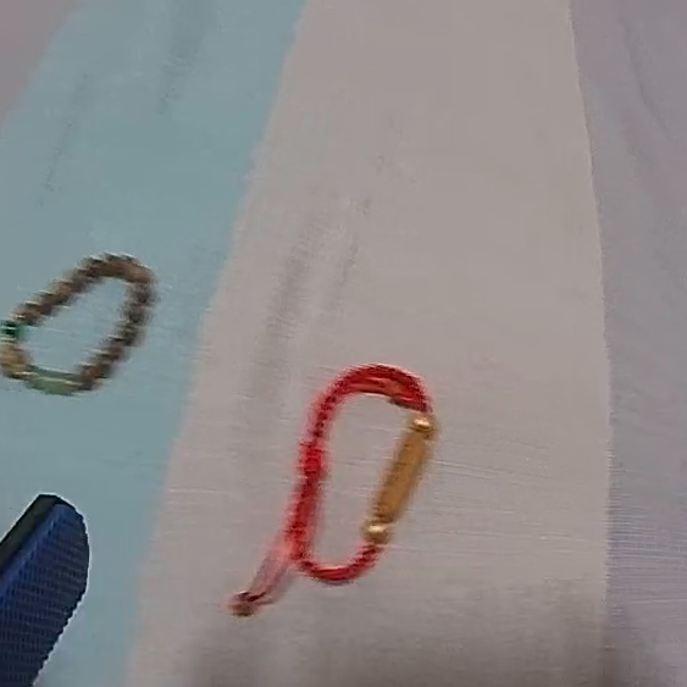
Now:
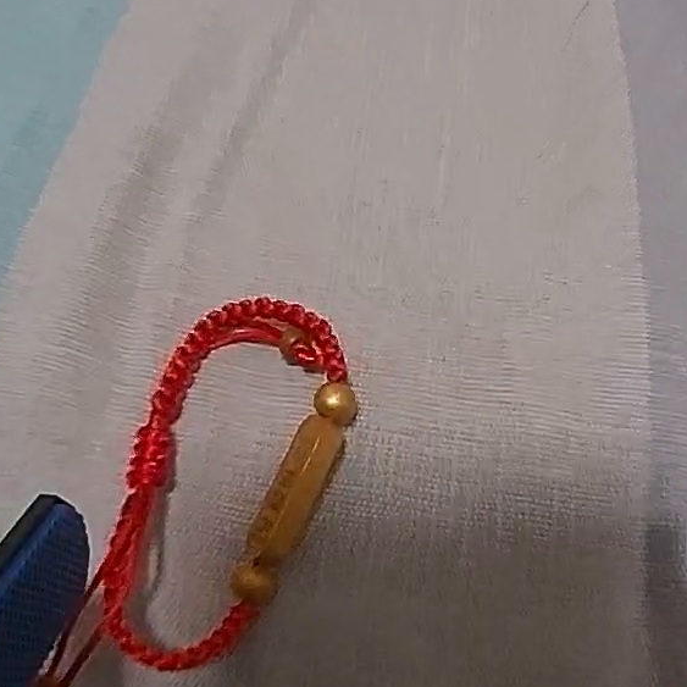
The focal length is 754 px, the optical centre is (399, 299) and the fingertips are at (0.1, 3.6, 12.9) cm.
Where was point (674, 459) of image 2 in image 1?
[631, 482]
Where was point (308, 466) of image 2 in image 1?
[409, 460]
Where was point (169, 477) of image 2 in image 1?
[321, 471]
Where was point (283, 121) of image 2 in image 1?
[377, 252]
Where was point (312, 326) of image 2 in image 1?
[407, 381]
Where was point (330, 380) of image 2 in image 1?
[419, 412]
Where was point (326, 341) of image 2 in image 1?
[416, 389]
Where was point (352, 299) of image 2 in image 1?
[431, 364]
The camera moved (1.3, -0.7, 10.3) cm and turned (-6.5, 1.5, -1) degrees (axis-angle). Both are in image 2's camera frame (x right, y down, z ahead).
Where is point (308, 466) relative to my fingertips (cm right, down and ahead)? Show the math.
In image 1: (409, 460)
Lens distortion: small
Corrected for the turn = (409, 460) rotated by (6.5, -1.5, 1) degrees = (387, 372)
Shift in y = 372 − 466 = -94 px
Pixels from centre = 372 − 299 = 73 px
Depth = (focal length × move down − pixels from centre × move ahead) / shift = (754 × (-0.7) − 73 × 10.3) / (-94) = (-527.8 − 751.9) / (-94) = -1279.7 / (-94) = 13.6 cm
Right of the camera = (x − centre x) × depth / focal length = (308 − 399) × 13.6 / 754 = -1.6 cm
Down from the camera = (y − centre y) × depth / focal length = (466 − 299) × 13.6 / 754 = 3.0 cm
Offset = (right, down, depth) − fingertips = (-1.6, 3.0, 13.6) − (0.1, 3.6, 12.9) = (-1.7, -0.6, 0.7) cm
Between the fingers? maybe
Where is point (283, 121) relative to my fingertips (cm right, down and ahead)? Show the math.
In image 1: (377, 252)
Lens distortion: small
Corrected for the turn = (377, 252) rotated by (6.5, -1.5, 1) degrees = (358, 164)
Shift in x = 358 − 283 = 75 px
Pixels from centre = 358 − 399 = -41 px
Depth = (focal length × move right − pixels from centre × move ahead) / shift = (754 × 1.3 − (-41) × 10.3) / 75 = (980.2 − (-422.3)) / 75 = 1402.5 / 75 = 18.7 cm
Right of the camera = (x − centre x) × depth / focal length = (283 − 399) × 18.7 / 754 = -2.9 cm
Down from the camera = (y − centre y) × depth / focal length = (121 − 299) × 18.7 / 754 = -4.4 cm
Offset = (right, down, depth) − fingertips = (-2.9, -4.4, 18.7) − (0.1, 3.6, 12.9) = (-3.0, -8.0, 5.8) cm
Between the fingers? no
